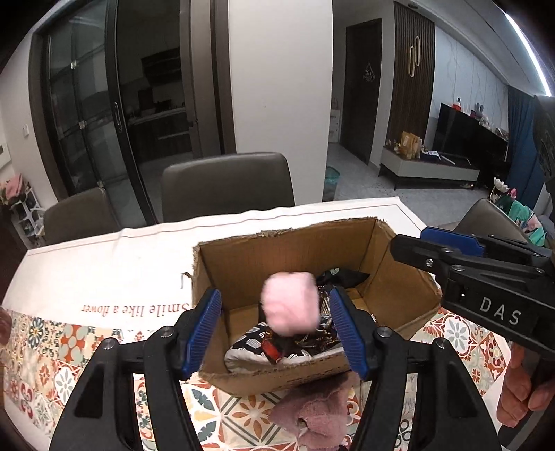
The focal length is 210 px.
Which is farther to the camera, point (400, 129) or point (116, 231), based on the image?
point (400, 129)

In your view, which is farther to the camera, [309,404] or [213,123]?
[213,123]

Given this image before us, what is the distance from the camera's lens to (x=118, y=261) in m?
0.41

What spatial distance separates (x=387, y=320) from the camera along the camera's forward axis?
258mm

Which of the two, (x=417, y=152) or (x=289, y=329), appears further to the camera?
(x=417, y=152)

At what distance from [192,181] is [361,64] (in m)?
3.09

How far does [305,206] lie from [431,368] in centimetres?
51.7

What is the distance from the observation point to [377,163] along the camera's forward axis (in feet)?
7.83

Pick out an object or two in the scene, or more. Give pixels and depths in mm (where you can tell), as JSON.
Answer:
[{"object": "open cardboard box", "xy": [243, 264], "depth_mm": 259}, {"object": "dusty pink cloth", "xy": [316, 413], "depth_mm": 167}, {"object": "blurred pink fluffy ball", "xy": [290, 304], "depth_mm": 224}, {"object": "patterned tablecloth", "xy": [52, 364]}]

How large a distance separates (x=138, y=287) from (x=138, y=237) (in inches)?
6.57

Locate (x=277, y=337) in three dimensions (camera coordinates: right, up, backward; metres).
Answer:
(0.003, -0.120, -0.231)

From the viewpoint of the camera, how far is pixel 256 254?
25.4 cm

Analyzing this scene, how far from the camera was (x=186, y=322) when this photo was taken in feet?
0.28

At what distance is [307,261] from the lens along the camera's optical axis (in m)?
0.28

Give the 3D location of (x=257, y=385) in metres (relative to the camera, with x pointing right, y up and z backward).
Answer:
(-0.016, -0.138, -0.162)

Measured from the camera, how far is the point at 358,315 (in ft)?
0.29

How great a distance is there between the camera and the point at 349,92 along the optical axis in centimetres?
258.1

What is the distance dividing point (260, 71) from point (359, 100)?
2.23 m
